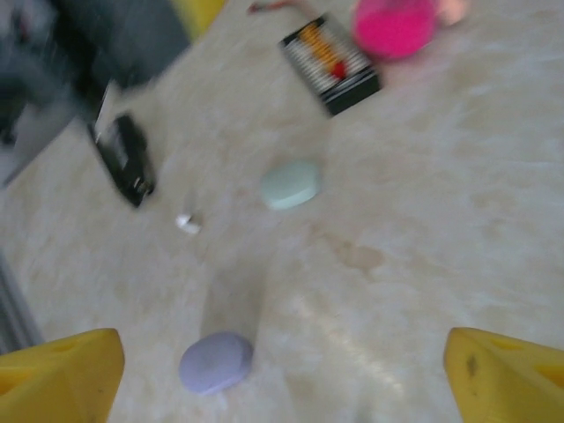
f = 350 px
**I'm trying to figure out if the white bud @ (187, 223) or the lilac pebble case @ (216, 361) is closer to the camera. Which?**
lilac pebble case

**Depth of the black battery pack @ (334, 55) from the viewer, in centimetres? Leave out the unit.**
39.3

**Checking: how far is the mint-green case @ (290, 184) from my camera right now, in centimetres? Leave out the unit.**
32.9

